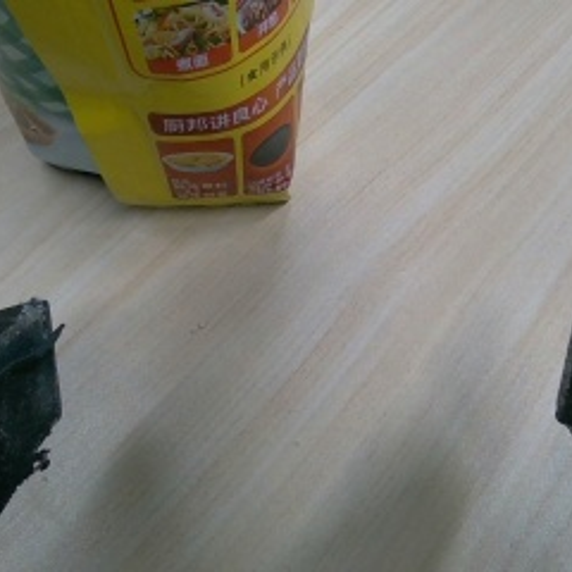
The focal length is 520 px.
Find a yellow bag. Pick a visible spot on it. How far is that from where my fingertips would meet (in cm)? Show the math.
Where the fingertips would meet: at (306, 320), depth ~ 11.4 cm
Yellow bag: at (172, 77), depth ~ 9.0 cm
Ahead = object depth - fingertip depth = 9.0 - 11.4 = -2.4 cm
Right of the fingertips ~ -2.5 cm
Down from the fingertips ~ -4.4 cm
Distance = sqrt(ahead**2 + right**2 + down**2) = sqrt((-2.4)**2 + (-2.5)**2 + (-4.4)**2) = 5.6 cm
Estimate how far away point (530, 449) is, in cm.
11.8
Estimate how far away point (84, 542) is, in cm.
10.7
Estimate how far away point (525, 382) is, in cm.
12.6
